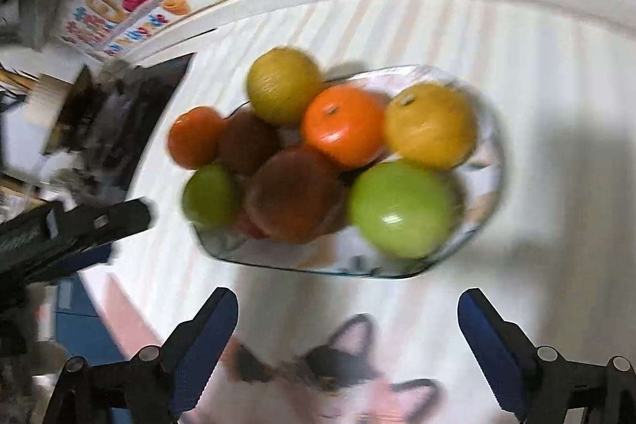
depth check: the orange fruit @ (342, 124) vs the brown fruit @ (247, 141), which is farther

the brown fruit

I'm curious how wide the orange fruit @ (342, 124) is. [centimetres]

5.9 centimeters

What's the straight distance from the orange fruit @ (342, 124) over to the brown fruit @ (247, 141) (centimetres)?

8.3 centimeters

